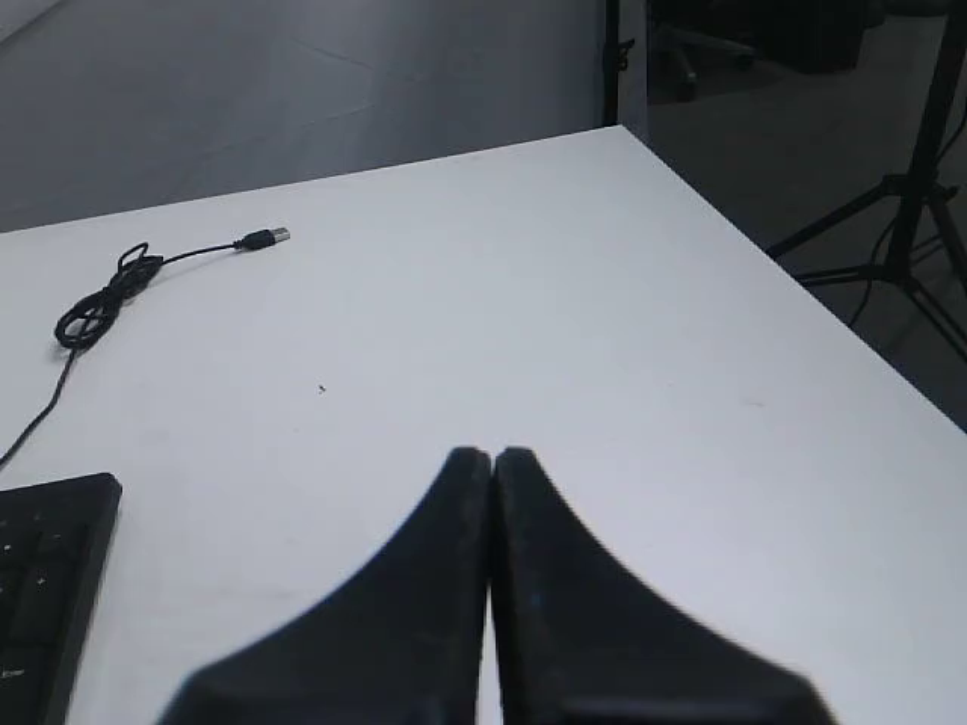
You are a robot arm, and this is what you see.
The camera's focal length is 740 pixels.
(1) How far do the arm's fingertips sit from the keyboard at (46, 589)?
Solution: 0.262 m
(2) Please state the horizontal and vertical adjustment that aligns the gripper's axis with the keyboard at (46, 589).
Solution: left: 0.175 m, down: 0.128 m
